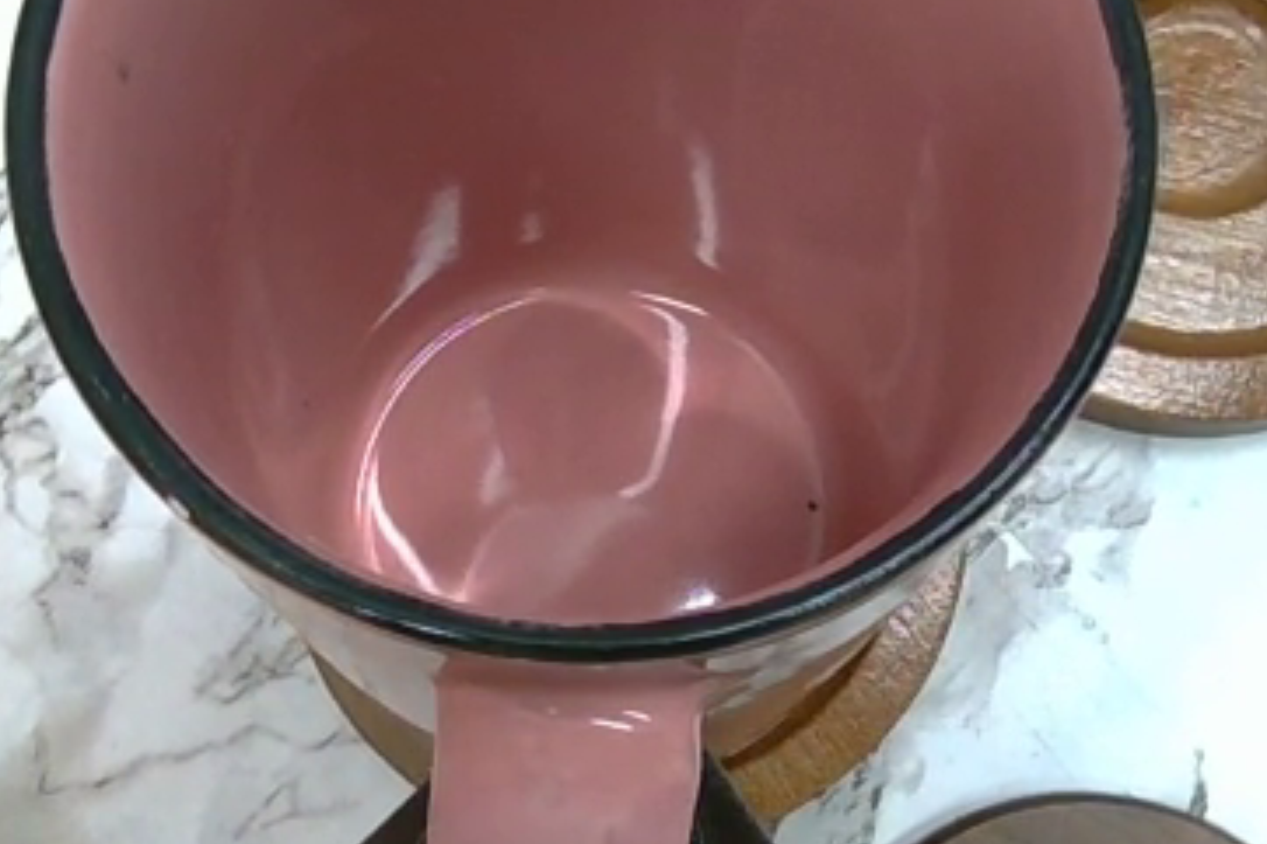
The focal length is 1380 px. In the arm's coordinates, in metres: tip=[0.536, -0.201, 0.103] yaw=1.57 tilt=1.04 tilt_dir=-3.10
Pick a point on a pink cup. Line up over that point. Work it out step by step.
Pink cup: at (579, 176)
Spot straight below the gripper: (576, 777)
Offset right in the picture ≈ 0.001 m
Offset up in the picture ≈ 0.065 m
Picture right, in the arm's axes = (cos(yaw), sin(yaw)) = (cos(1.57), sin(1.57)) = (0.001, 1.000)
Picture up, in the arm's axes = (-sin(yaw), cos(yaw)) = (-1.000, 0.001)
Move = offset right × picture right + offset up × picture up = 0.001 × (0.001, 1.000) + 0.065 × (-1.000, 0.001) = (-0.065, 0.001) m
New position = tip + move = (0.536, -0.201) + (-0.065, 0.001) = (0.471, -0.200) m
Distance to move = √((-0.065)² + 0.001²) = 0.065 m
Lined up already (within 0.02 m)? 0.065 ≥ 0.02, so no
